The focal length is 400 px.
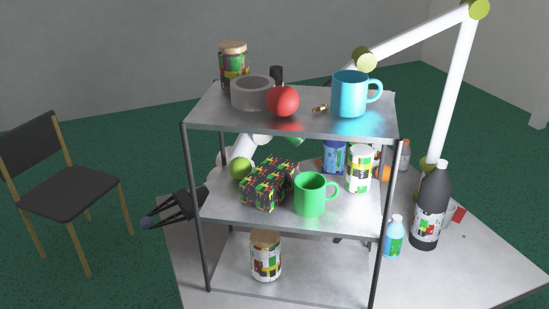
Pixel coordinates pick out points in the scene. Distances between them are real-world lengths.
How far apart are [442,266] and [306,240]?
0.418 m

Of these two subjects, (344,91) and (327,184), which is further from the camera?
(327,184)

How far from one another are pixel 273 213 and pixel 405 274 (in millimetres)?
479

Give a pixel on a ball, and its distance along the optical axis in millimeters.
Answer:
(146,222), 1249 millimeters

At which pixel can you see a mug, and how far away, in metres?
(311, 198), 0.958 metres

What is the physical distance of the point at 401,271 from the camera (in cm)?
120.2

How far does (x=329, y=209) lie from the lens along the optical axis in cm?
101.7

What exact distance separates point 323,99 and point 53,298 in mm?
2133

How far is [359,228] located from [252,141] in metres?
0.527

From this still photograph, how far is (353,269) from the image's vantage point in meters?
1.192

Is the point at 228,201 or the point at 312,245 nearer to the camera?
the point at 228,201

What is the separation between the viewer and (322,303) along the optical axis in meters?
1.095

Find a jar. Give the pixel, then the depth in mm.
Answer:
(232, 61), 927 mm

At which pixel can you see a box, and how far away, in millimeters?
[269,183], 1011 millimeters

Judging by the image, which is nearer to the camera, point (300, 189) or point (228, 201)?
point (300, 189)

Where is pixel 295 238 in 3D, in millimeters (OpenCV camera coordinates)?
(68, 276, 1325)

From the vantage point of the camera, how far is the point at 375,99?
0.884 metres

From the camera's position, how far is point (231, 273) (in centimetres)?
118.6

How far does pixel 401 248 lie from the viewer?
123.2 cm

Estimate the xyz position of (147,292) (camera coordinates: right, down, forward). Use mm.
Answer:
(-726, 790, 2302)

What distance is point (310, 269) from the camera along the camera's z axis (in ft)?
3.919
